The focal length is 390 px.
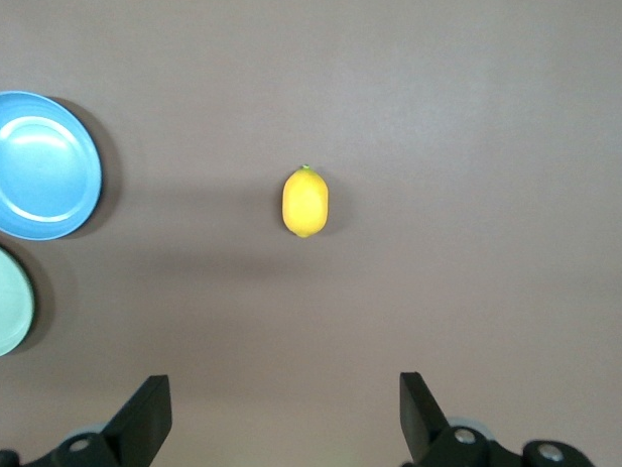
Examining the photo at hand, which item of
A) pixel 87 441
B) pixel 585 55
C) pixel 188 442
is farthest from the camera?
pixel 188 442

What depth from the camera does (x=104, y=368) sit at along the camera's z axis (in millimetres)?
606

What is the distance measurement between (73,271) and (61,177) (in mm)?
140

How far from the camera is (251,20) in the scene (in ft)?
1.622

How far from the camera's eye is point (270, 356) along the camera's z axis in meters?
0.590

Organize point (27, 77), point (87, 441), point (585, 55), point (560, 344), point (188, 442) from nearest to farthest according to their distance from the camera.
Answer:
1. point (87, 441)
2. point (585, 55)
3. point (27, 77)
4. point (560, 344)
5. point (188, 442)

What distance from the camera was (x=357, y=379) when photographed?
59.2 centimetres

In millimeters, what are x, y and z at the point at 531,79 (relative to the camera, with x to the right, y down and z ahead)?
(282, -197, 495)

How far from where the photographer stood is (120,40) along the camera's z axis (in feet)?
1.659

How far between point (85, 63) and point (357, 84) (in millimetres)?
360

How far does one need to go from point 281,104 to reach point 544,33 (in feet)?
1.119

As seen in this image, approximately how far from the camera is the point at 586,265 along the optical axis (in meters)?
0.542

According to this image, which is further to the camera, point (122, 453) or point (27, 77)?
point (27, 77)

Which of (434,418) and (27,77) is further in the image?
(27,77)

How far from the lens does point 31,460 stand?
645 millimetres

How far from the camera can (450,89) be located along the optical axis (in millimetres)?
502

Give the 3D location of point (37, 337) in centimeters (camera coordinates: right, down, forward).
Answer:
(-42.4, 16.1, 59.9)

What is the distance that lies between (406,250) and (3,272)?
0.588 meters

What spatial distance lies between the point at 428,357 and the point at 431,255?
15.8 cm

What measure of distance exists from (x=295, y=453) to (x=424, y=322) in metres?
0.300

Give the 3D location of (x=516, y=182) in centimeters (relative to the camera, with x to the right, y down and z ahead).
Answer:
(27.7, -6.9, 52.2)

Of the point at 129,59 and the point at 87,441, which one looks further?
the point at 129,59

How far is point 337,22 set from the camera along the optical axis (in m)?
0.491
